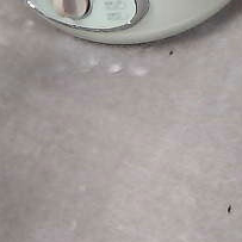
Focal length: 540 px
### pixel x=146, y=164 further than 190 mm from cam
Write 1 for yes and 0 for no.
1

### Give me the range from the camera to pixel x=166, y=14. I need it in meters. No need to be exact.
0.46 m

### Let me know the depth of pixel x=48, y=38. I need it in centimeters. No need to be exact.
54 cm

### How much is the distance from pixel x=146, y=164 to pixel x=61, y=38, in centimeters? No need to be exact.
17 cm

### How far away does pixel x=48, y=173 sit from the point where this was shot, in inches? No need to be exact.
18 in

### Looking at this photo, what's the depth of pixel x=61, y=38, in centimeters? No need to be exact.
54 cm

